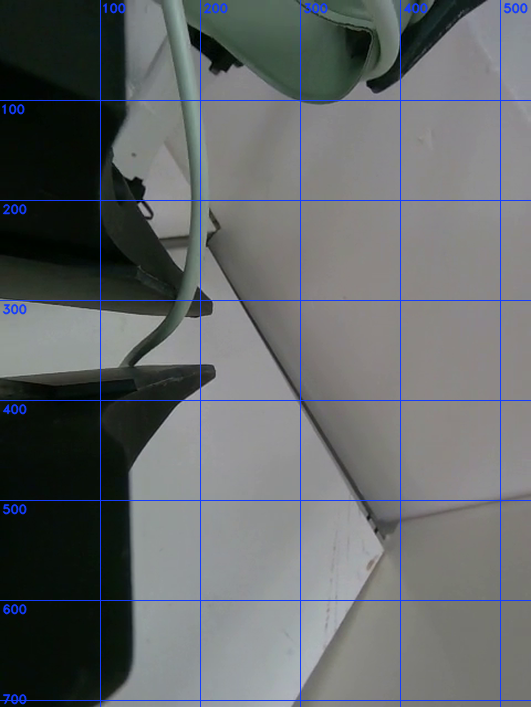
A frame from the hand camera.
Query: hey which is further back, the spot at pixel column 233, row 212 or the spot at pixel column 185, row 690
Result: The spot at pixel column 233, row 212.
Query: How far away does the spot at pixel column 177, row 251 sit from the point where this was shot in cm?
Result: 82.5cm.
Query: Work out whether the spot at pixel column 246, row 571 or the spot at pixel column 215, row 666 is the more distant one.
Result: The spot at pixel column 246, row 571.
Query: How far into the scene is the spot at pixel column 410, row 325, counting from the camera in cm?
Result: 77.5cm.
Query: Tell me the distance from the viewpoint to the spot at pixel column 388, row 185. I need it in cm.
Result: 71.7cm.
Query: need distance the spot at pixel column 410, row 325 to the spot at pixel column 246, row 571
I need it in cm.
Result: 48.7cm.
